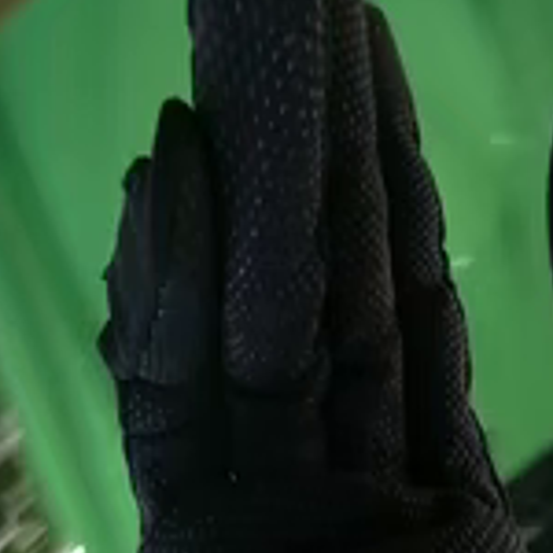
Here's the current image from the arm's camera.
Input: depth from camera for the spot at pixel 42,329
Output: Estimated at 1.325 metres.
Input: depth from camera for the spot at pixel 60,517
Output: Estimated at 1.354 metres.
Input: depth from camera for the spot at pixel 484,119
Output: Estimated at 1.187 metres.
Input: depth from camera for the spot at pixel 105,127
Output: Estimated at 1.270 metres.
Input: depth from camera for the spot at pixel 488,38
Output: Estimated at 1.153 metres.
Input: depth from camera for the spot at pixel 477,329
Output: Estimated at 1.288 metres.
